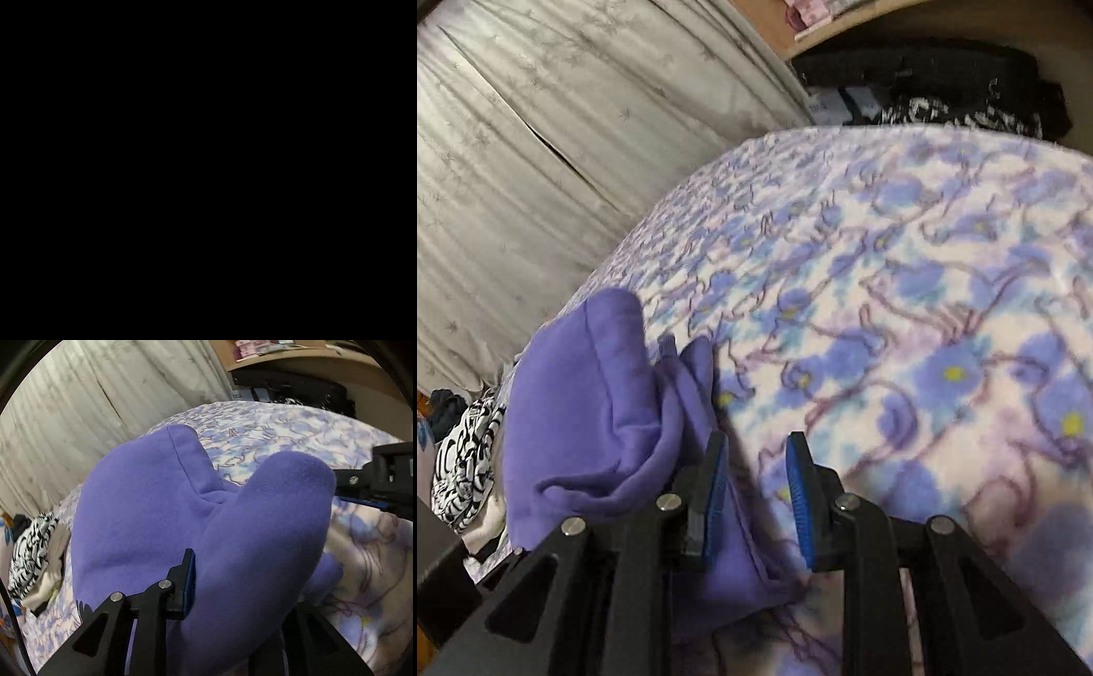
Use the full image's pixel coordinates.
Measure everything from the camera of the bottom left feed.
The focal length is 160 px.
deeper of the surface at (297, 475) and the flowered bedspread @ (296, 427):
the flowered bedspread @ (296, 427)
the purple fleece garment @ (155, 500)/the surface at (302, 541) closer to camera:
the surface at (302, 541)
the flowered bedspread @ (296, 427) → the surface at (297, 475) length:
35.5 cm
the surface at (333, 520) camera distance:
13.8 cm
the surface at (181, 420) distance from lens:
74.5 cm
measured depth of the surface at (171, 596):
6.9 cm
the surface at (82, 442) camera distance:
85.1 cm
